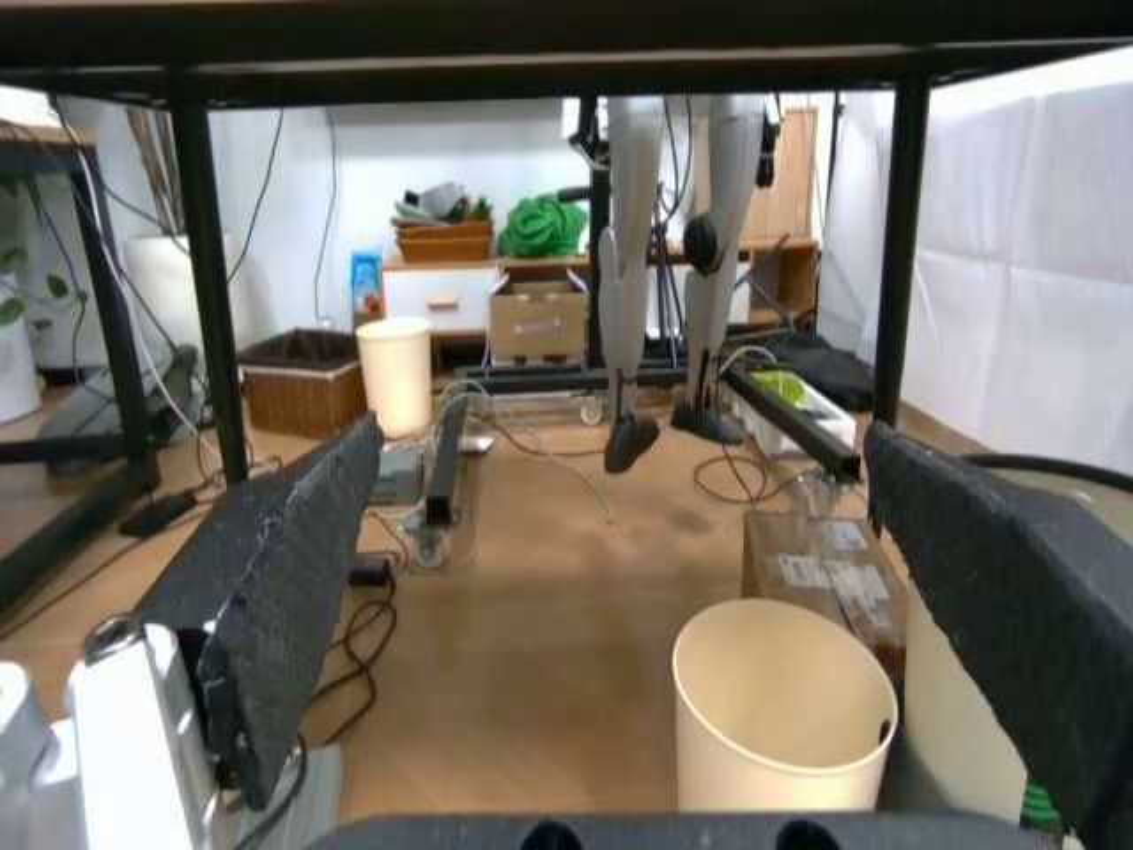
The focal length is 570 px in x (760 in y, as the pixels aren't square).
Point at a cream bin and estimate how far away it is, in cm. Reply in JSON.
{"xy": [779, 710], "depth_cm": 73.2}
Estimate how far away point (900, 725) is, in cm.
59.0
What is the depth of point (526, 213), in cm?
229.8
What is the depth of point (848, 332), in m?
2.273
